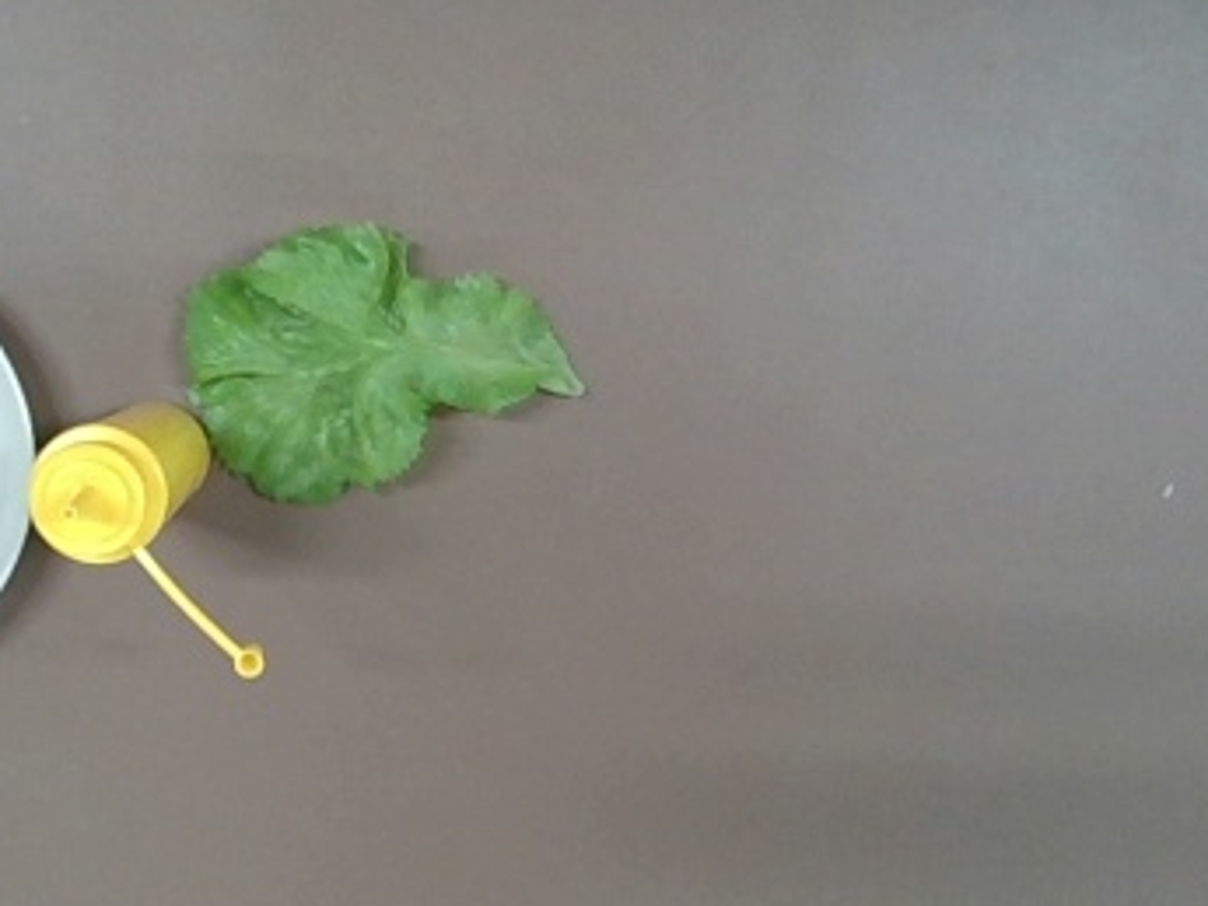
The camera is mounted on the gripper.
Give me the width of the lettuce, please. Report lengths in millimeters.
144

From the camera, how far is the lettuce in millimeters?
585

